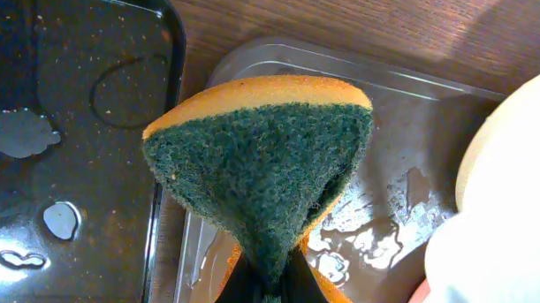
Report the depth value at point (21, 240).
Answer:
About 196 mm from the camera.
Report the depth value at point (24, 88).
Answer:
About 171 mm from the camera.
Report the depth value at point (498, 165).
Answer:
About 248 mm from the camera.
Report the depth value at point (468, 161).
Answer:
About 229 mm from the camera.
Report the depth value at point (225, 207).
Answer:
About 77 mm from the camera.
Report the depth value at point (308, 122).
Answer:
About 70 mm from the camera.
